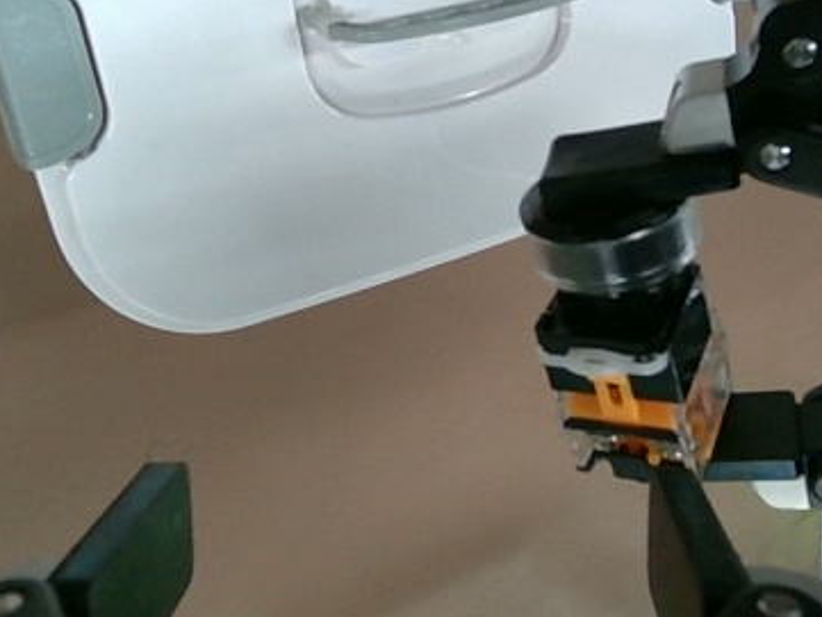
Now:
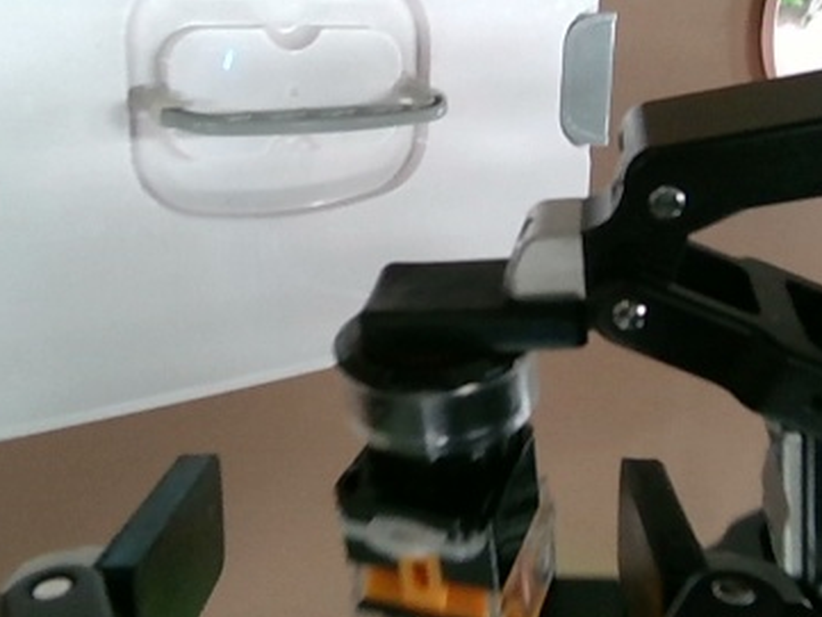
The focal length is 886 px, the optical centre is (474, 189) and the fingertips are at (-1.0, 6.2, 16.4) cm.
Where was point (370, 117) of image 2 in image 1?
[514, 5]
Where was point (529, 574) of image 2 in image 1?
[708, 390]
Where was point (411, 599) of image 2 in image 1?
[608, 414]
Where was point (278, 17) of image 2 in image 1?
out of view
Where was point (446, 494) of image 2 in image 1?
[629, 325]
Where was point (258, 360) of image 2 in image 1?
[440, 242]
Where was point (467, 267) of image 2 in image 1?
[627, 131]
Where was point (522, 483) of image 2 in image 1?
[694, 311]
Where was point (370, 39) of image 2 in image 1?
out of view
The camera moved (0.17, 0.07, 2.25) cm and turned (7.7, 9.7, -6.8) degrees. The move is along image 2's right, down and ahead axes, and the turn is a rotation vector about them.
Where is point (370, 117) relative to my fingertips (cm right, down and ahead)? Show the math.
In image 1: (514, 5)
Lens distortion: small
Corrected for the turn = (514, 5) rotated by (-7.7, -9.7, 6.8) degrees = (378, 123)
Disparity in x = 378 - 370 = 8 px, too small to triangulate
Depth by eye ≈ 31.1 cm
Right of the camera = (x - centre x) · depth / focal length = (370 - 474) · 31.1 / 886 = -3.7 cm
Down from the camera = (y - centre y) · depth / focal length = (117 - 189) · 31.1 / 886 = -2.5 cm
Offset = (right, down, depth) - fingertips = (-3.7, -2.5, 31.1) - (-1.0, 6.2, 16.4) = (-2.7, -8.7, 14.7) cm
Between the fingers? no
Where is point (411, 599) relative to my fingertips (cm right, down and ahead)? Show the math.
In image 1: (608, 414)
Lens distortion: small
Corrected for the turn = (608, 414) rotated by (-7.7, -9.7, 6.8) degrees = (424, 549)
Disparity in y = 549 - 599 = -50 px
Pixels from centre = 549 - 189 = 360 px
Depth = (focal length · move down - pixels from centre · move ahead) / disparity = (886 · 0.07 - 360 · 2.25) / (-50) = (62.02 - 810) / (-50) = -747.98 / (-50) = 15.0 cm
Right of the camera = (x - centre x) · depth / focal length = (411 - 474) · 15.0 / 886 = -1.1 cm
Down from the camera = (y - centre y) · depth / focal length = (599 - 189) · 15.0 / 886 = 6.9 cm
Offset = (right, down, depth) - fingertips = (-1.1, 6.9, 15.0) - (-1.0, 6.2, 16.4) = (-0.1, 0.7, -1.4) cm
Between the fingers? yes
